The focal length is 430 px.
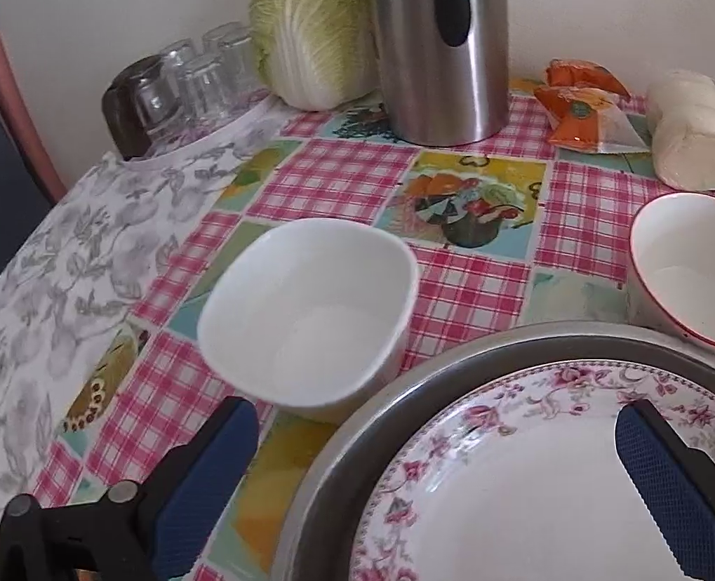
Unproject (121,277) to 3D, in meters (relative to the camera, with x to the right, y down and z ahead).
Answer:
(-0.225, -0.010, 0.363)

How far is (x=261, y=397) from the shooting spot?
0.601 feet

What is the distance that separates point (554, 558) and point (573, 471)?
0.041m

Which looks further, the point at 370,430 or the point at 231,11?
the point at 231,11

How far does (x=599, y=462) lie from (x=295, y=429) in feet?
0.531

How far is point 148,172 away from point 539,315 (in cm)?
47.2

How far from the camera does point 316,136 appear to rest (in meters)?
0.436

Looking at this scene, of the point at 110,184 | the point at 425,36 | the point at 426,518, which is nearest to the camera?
the point at 426,518

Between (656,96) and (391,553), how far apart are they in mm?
396

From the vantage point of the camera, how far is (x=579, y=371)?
0.166 meters

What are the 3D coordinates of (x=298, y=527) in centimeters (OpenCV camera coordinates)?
(-2.6, 9.1, 14.8)

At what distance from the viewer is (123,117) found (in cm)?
45.3

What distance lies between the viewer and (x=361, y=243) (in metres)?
0.240

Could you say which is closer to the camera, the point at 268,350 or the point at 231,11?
the point at 268,350

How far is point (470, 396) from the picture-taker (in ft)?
0.555

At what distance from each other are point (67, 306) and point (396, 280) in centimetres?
34.1

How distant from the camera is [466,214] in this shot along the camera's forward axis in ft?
1.019

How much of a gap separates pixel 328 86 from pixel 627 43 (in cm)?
35.5

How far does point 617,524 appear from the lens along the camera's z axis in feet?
0.459

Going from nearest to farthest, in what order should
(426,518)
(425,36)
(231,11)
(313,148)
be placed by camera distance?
(426,518), (425,36), (313,148), (231,11)

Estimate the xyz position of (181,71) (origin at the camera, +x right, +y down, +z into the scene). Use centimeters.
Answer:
(-22.3, -25.5, 44.0)

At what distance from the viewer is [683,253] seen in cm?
21.7

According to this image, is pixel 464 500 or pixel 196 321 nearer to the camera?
pixel 464 500
